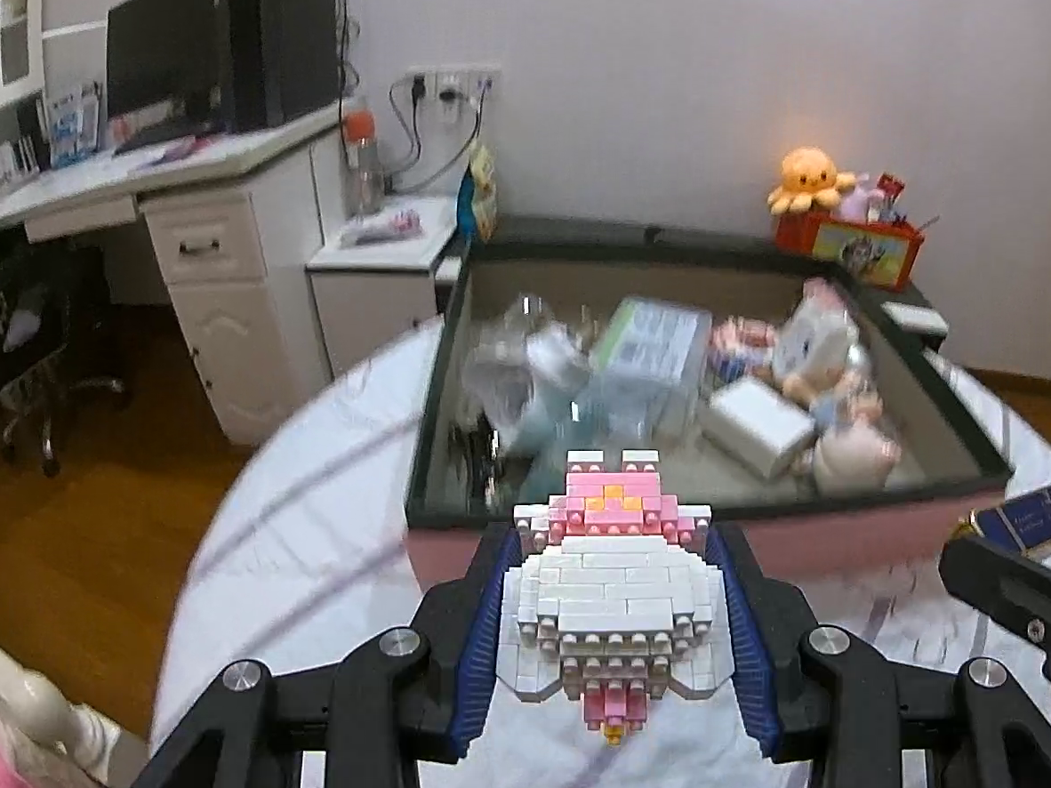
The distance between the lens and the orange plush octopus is 1120 millimetres.
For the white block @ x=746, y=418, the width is 55 millimetres.
